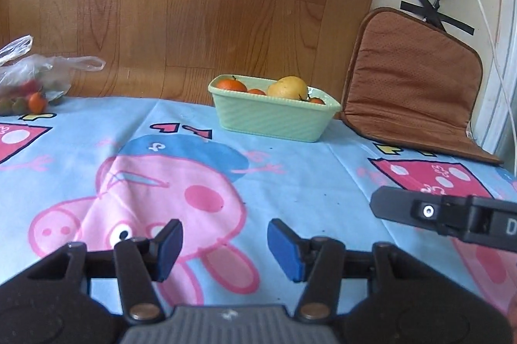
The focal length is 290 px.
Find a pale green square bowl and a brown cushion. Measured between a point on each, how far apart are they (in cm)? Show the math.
Pale green square bowl: at (246, 113), depth ≈ 34.5 cm
Brown cushion: at (412, 87), depth ≈ 48.7 cm
Offset across the image ≈ 36.1 cm
Depth offset = 48.7 - 34.5 = 14.2 cm
Total distance = √(offset across the image² + depth offset²) = √(36.1² + 14.2²) = 38.8 cm
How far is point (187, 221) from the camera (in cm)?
19.7
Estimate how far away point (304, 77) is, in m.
0.503
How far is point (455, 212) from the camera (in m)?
0.092
